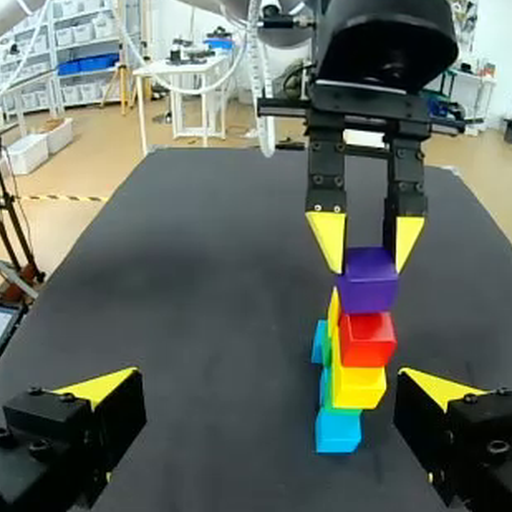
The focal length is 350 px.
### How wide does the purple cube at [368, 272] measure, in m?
Roughly 0.034 m.

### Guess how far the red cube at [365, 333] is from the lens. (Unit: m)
Roughly 0.204 m.

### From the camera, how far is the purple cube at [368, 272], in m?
Roughly 0.198 m.

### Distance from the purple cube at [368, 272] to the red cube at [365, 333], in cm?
Roughly 3.8 cm.

